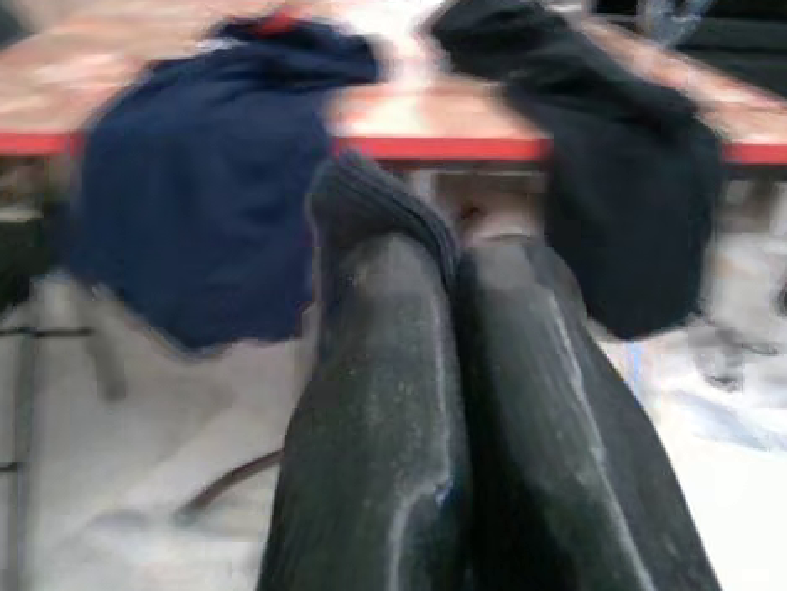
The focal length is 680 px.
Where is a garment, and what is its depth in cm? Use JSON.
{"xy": [197, 170], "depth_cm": 52.4}
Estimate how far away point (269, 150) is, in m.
0.535
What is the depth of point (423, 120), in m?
0.624
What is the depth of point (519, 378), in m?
0.064
